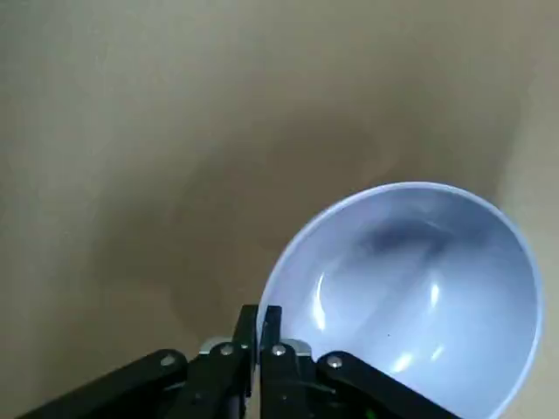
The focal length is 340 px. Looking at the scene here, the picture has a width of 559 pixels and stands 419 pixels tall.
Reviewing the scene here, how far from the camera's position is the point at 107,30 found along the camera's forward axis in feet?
0.562

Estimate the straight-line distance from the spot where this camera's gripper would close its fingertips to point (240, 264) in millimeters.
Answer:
47

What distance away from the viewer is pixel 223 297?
19.6 centimetres

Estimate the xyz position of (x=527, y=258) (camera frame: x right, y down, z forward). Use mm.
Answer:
(108, 19, 147)

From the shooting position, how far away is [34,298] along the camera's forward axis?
18.3 cm

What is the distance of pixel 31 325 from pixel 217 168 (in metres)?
0.135

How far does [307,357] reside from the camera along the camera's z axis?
110 millimetres

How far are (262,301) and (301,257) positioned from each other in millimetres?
30

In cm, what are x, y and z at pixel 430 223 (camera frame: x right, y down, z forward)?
(7.1, 0.5, 16.2)

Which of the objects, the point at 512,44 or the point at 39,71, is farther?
the point at 512,44

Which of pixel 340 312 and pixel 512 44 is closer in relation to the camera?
pixel 340 312

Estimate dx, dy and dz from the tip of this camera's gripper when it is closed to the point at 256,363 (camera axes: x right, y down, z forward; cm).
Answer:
(-0.2, 0.9, -2.1)

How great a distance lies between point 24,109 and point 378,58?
0.188 metres

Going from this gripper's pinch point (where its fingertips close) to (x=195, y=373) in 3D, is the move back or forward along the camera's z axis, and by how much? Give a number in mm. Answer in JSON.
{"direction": "back", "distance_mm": 60}

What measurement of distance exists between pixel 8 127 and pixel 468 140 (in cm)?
25.3

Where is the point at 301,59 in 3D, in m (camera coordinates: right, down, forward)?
(0.011, -0.085, 0.185)

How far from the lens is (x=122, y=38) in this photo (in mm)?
173

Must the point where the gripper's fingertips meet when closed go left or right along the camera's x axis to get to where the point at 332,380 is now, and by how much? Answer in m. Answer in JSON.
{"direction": "right", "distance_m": 0.023}

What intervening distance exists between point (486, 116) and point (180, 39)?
0.182 metres

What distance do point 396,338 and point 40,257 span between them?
0.196 meters

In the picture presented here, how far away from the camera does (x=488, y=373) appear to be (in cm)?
16.1

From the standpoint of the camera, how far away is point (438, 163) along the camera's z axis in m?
0.204

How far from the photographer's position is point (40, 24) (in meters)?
0.167

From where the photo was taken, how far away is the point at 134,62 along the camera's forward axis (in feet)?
0.561
